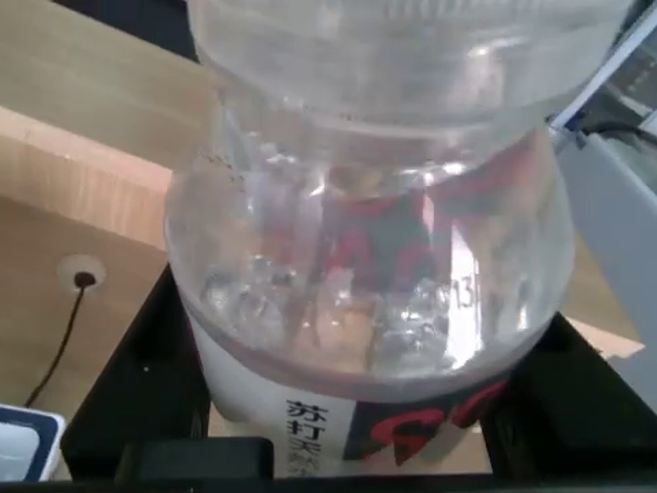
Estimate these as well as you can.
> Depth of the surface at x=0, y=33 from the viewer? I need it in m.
about 0.347 m
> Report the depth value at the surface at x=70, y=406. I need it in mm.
about 443 mm
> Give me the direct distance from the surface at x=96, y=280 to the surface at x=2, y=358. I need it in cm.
about 14.2 cm
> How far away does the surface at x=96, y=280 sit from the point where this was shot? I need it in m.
about 0.554 m
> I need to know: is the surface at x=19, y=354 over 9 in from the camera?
yes
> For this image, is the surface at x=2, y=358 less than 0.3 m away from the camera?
no
